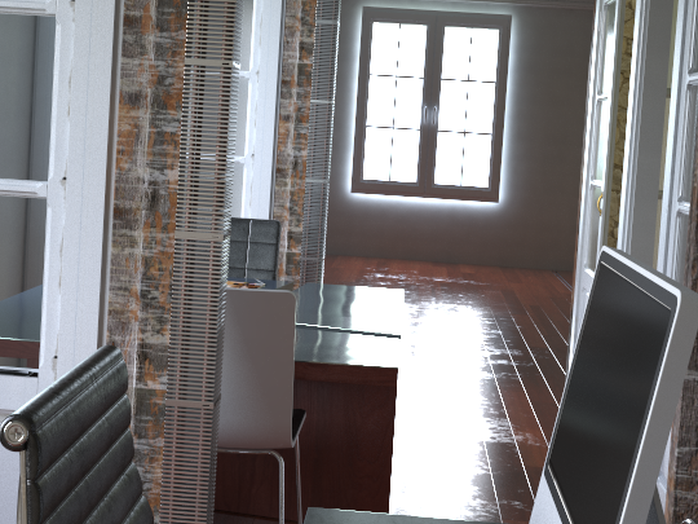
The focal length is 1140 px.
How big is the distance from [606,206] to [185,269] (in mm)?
3205

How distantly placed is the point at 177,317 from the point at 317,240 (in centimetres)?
316

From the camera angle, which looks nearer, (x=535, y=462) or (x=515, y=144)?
(x=535, y=462)

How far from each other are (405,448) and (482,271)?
272 inches

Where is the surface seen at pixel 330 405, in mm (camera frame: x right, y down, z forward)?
(-64, 484, 3915)

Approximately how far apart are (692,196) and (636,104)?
2267 millimetres

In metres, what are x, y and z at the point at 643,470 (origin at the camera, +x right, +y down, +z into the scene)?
(0.29, 0.20, 1.12)

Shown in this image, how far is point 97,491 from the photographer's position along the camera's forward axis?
1.48 metres

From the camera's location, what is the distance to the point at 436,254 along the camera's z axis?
1236 centimetres

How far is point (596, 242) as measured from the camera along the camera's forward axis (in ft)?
18.4

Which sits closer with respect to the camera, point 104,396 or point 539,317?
point 104,396

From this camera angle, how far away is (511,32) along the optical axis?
1205 cm

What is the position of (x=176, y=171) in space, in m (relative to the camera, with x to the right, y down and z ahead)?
(-0.40, -0.21, 2.66)

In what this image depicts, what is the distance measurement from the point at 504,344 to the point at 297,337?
403 centimetres

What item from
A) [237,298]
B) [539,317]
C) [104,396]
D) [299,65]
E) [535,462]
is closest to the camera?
[104,396]

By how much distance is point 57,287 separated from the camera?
273cm

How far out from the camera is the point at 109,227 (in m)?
2.71

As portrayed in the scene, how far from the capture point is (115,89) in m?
2.67

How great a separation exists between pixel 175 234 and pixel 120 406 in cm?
107

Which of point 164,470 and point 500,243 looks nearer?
point 164,470

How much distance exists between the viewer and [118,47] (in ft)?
8.72

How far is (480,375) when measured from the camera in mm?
6602

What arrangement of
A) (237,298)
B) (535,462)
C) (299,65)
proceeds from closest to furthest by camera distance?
(237,298)
(535,462)
(299,65)
